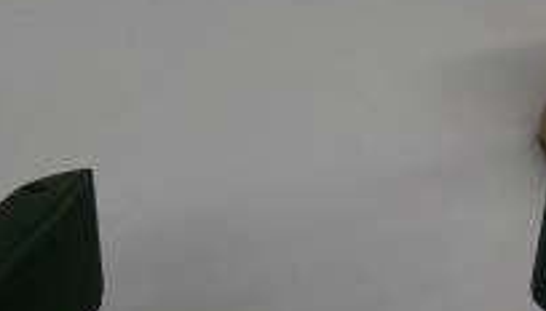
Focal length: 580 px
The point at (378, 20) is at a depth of 252 mm.
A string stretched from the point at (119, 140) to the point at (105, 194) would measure 21 mm.
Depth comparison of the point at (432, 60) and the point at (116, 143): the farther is the point at (432, 60).
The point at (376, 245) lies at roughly 184 mm from the camera.
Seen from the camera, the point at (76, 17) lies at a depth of 225 mm.
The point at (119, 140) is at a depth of 193 mm.
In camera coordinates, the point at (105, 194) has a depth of 181 mm.
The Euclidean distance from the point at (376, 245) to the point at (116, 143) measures 91 mm.
